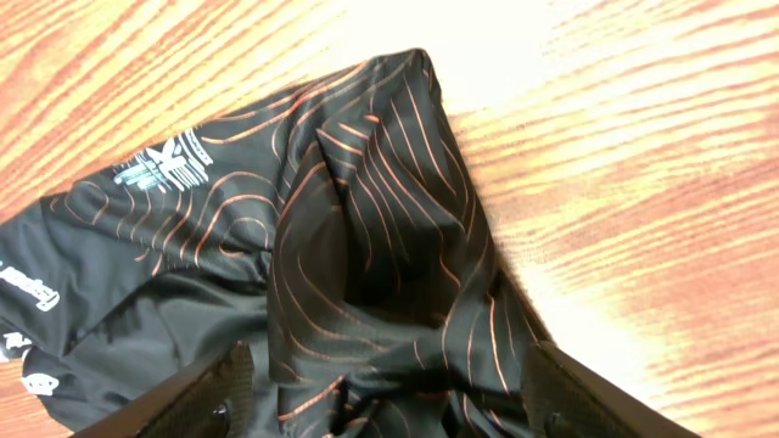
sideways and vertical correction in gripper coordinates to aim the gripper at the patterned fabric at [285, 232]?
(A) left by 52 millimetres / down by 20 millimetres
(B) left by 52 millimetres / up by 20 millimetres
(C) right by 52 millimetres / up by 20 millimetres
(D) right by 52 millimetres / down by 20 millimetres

A

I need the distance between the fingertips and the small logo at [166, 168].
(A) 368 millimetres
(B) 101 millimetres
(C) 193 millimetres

C

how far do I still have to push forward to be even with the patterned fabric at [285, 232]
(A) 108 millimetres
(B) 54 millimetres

A

